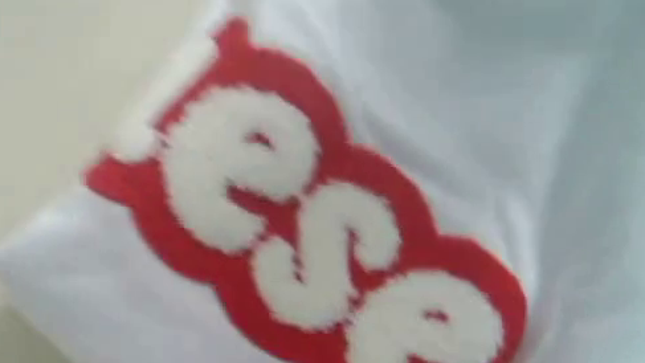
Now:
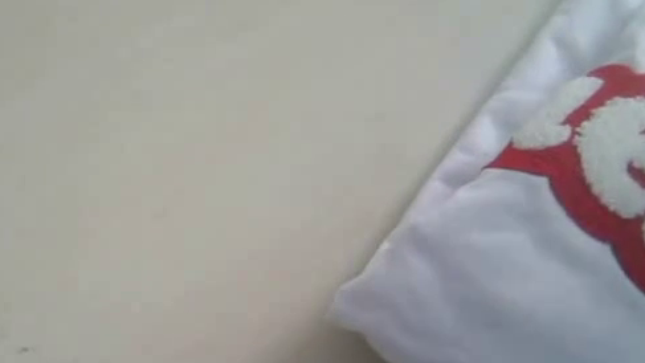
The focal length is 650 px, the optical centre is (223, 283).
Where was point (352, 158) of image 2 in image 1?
out of view
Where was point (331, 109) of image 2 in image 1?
out of view
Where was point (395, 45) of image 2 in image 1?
out of view
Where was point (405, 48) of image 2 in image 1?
out of view
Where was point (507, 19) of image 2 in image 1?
out of view
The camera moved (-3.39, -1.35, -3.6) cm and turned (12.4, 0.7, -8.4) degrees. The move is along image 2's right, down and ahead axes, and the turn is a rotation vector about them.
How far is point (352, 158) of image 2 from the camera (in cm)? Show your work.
Match in image 1: out of view, so can't triangulate
Depth ≈ 29.9 cm
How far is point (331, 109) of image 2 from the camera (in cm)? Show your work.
Match in image 1: out of view, so can't triangulate
Depth ≈ 30.8 cm
